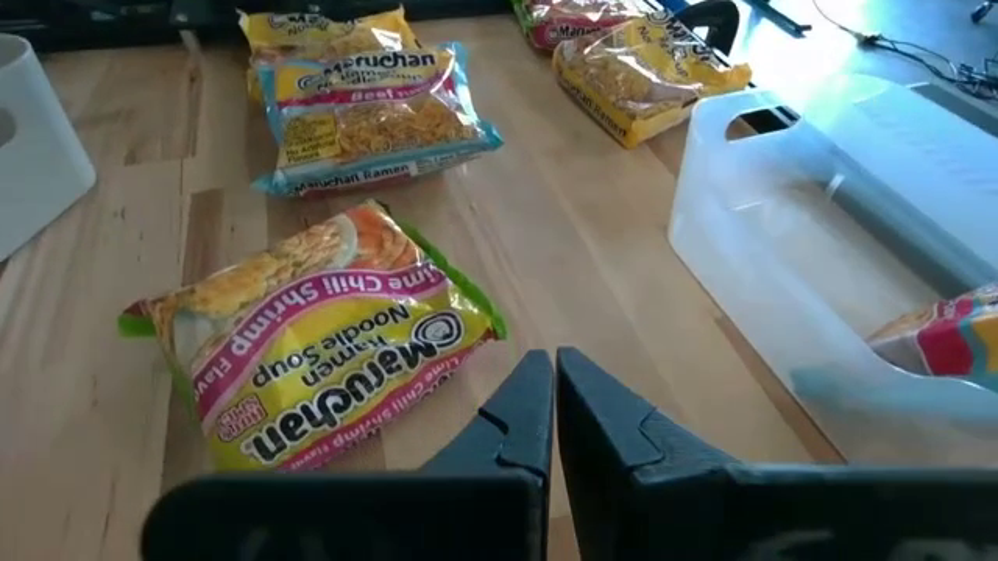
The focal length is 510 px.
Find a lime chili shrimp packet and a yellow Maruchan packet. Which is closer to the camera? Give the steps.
Lime chili shrimp packet: pixel (323, 332), depth: about 21.5 cm
Yellow Maruchan packet: pixel (640, 69), depth: about 36.9 cm
Comparison: 21.5 < 36.9
Closer to the camera: lime chili shrimp packet
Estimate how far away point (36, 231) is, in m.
0.282
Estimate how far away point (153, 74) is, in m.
0.407
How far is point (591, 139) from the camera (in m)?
0.377
